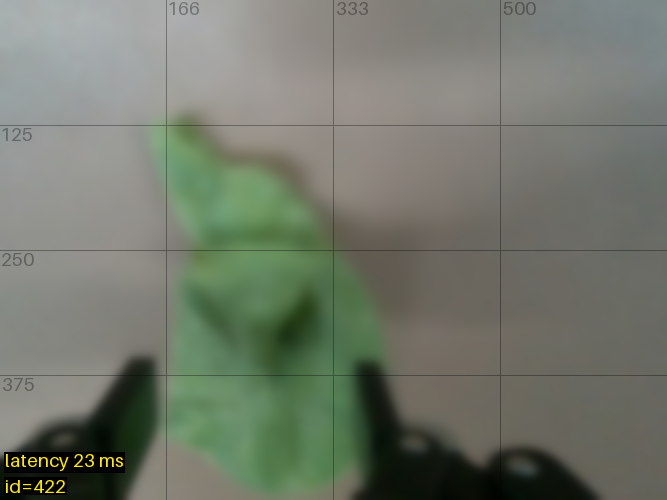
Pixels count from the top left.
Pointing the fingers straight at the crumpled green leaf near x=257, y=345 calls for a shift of 0.0 inches right and 0.4 inches up.
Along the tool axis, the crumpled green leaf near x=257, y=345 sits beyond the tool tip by 0.7 inches.
